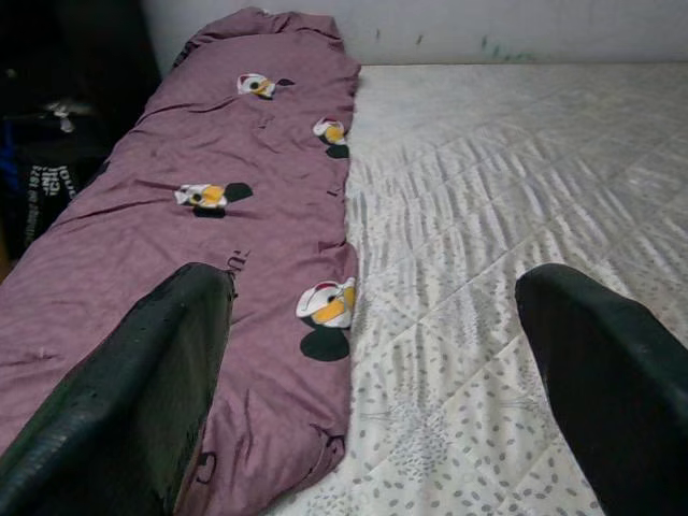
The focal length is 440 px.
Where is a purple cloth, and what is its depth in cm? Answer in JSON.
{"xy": [228, 131], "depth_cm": 90.2}
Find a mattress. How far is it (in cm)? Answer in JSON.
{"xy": [492, 172], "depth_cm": 80.0}
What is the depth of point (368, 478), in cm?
41.0
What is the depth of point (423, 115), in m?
0.996
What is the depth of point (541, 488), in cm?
39.6
